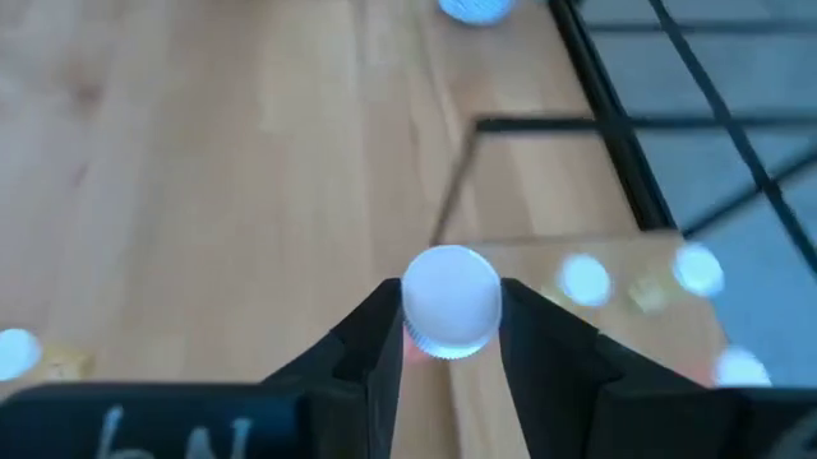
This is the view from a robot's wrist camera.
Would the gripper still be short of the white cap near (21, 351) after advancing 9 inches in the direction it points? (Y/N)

N

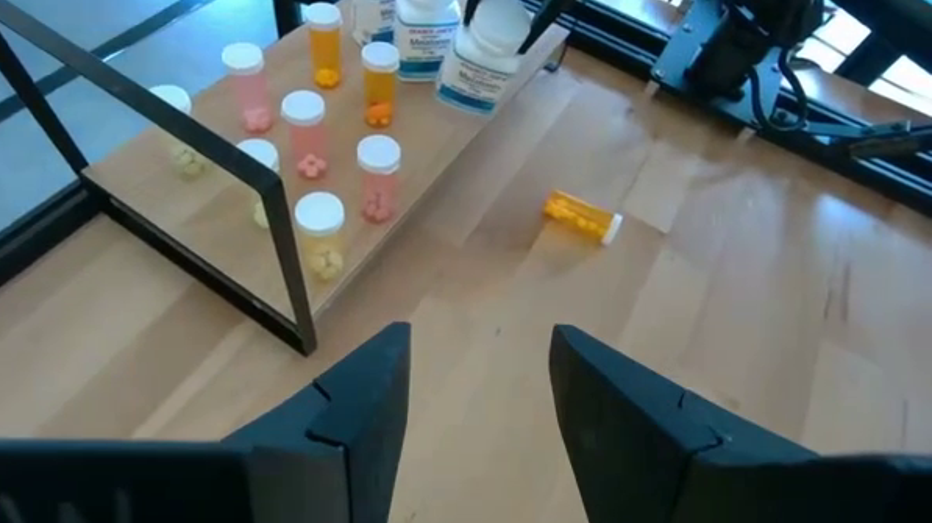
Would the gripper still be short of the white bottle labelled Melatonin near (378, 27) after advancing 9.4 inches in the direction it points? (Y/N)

Y

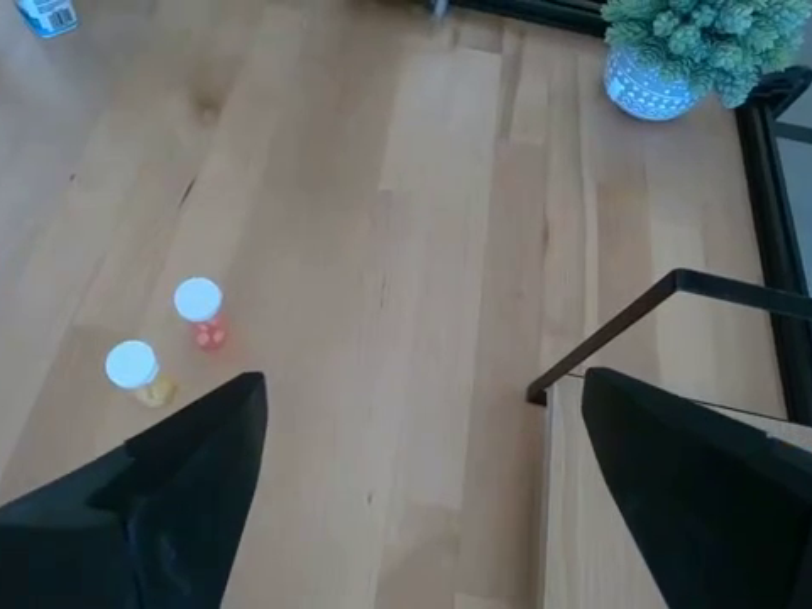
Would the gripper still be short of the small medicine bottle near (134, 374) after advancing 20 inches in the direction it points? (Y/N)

N

